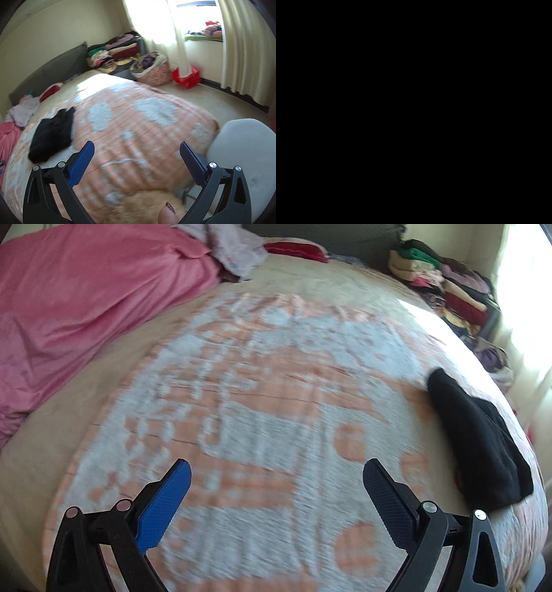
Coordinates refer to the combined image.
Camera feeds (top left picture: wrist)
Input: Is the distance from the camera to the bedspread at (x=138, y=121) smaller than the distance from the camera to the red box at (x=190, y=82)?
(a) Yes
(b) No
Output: a
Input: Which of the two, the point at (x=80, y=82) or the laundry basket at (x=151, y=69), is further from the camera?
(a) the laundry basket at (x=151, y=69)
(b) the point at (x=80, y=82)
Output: a
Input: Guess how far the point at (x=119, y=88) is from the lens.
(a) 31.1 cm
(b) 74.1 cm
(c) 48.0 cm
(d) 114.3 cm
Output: c
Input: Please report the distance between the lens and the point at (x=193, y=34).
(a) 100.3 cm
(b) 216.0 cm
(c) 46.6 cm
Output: a
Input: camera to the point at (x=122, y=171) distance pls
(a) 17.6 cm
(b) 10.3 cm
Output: a
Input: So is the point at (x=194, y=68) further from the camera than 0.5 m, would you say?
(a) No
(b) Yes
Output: b
